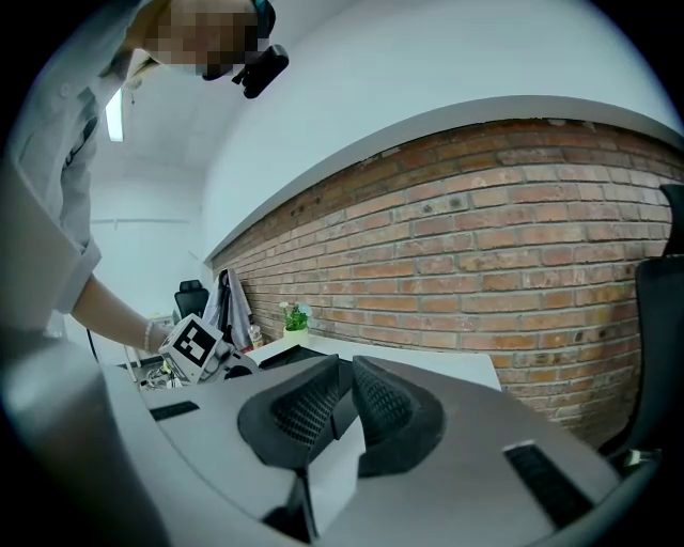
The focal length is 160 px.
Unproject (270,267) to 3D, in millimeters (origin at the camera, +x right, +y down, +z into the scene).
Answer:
(-498, -53, 1024)

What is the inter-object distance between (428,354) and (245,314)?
134.0 centimetres

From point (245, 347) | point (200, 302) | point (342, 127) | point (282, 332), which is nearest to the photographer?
point (342, 127)

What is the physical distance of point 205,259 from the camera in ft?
6.516

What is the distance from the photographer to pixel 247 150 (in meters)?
0.924

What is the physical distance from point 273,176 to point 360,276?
0.664 meters

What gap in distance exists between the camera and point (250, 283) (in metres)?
1.259

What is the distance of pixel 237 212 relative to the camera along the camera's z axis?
1.013 m

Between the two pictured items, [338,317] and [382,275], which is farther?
[338,317]

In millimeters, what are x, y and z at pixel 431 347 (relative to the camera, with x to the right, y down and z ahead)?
(292, 245, 483)

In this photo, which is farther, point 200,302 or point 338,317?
point 200,302

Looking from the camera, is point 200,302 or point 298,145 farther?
point 200,302

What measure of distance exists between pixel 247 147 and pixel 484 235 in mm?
1533

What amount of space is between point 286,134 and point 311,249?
614mm

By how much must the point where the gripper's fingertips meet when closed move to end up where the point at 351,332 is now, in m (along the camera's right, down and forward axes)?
(0.032, 0.195, 0.566)

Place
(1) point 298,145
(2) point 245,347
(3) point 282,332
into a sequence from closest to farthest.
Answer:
(1) point 298,145 → (3) point 282,332 → (2) point 245,347

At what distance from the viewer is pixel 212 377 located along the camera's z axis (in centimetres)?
19.3

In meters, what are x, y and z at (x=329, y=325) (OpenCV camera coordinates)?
(-0.073, 0.237, 0.743)

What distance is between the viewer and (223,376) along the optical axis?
209 mm

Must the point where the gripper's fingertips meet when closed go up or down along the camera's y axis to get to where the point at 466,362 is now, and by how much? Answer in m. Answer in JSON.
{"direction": "down", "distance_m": 0.200}

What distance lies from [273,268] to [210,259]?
78.46 inches

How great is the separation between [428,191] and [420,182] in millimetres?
44

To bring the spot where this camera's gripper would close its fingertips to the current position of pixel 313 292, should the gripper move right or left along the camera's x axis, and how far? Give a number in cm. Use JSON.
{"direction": "left", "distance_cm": 14.9}

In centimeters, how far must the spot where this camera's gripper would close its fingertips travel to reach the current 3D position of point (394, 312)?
49.0

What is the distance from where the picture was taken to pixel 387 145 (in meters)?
0.451

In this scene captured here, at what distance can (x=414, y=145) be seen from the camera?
454 millimetres

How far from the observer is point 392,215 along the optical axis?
53.4 cm
